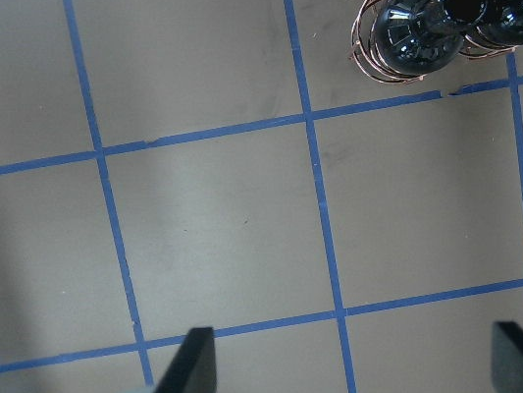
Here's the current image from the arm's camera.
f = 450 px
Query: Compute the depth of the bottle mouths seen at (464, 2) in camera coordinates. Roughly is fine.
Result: About 26cm.
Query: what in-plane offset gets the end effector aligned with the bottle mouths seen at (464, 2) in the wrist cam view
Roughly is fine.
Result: Slide 7cm right and 14cm up.
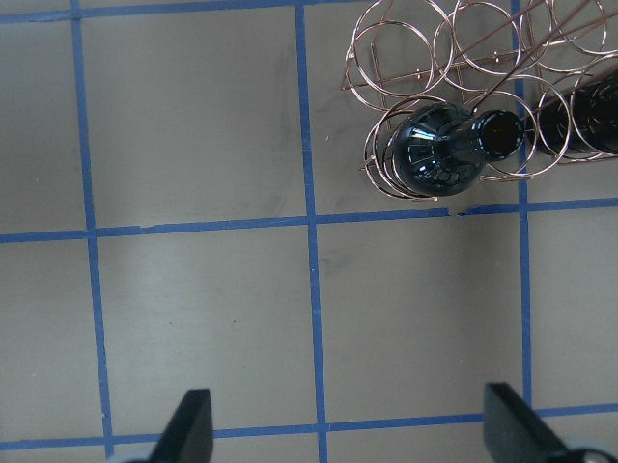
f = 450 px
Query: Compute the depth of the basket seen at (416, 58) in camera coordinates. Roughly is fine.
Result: About 49cm.
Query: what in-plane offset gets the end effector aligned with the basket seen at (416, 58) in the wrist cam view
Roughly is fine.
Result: Slide 10cm right and 22cm up.
